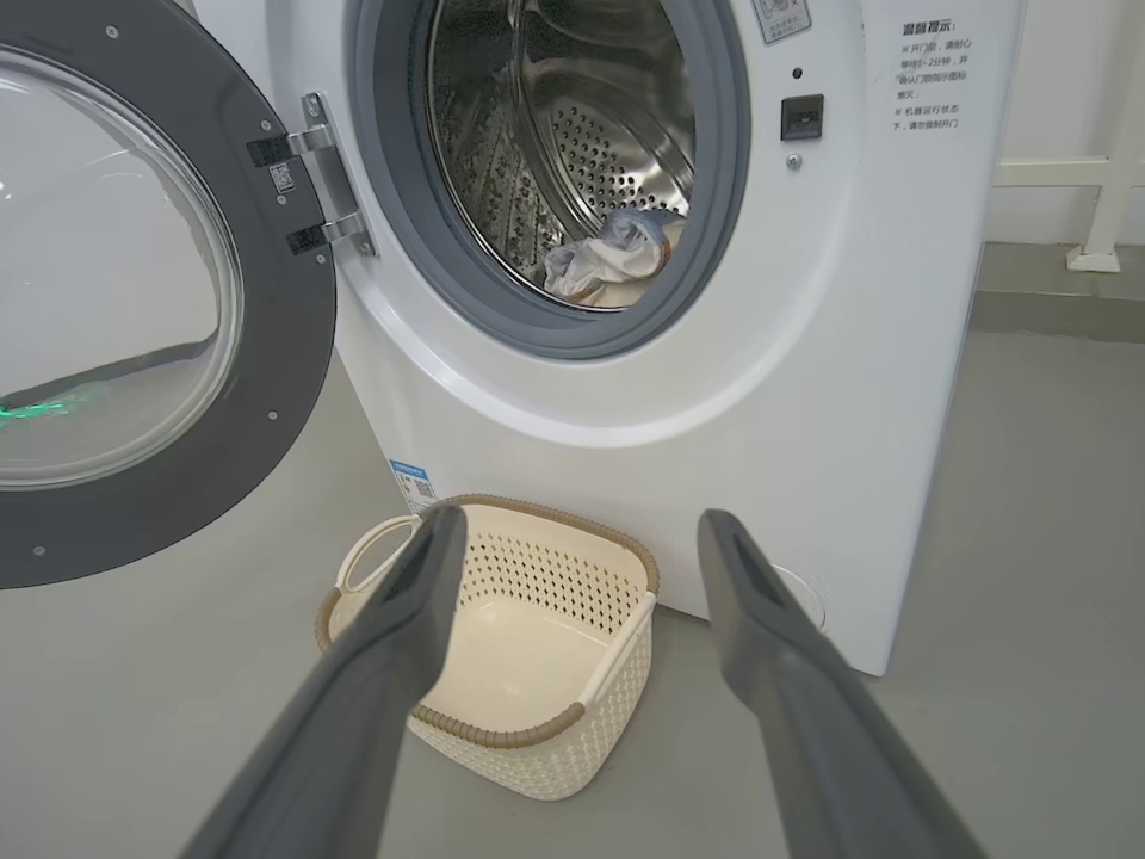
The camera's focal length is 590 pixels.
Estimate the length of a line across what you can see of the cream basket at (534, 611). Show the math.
True size ≈ 24.0 cm
Endpoints: (515, 790), (545, 509)
Apparent size = √((545 − 515)² + (790 − 509)²) = 283 px
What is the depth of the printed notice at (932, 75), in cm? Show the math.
True size ≈ 2.9 cm
Endpoints: (896, 72), (966, 78)
Apparent size = √((966 − 896)² + (78 − 72)²) = 70 px
Depth = focal length × true size / apparent size = 590 × 2.9 / 70 = 24.4 cm
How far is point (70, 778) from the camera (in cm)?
56.2
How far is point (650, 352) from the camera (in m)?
0.445
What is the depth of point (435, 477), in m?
0.681
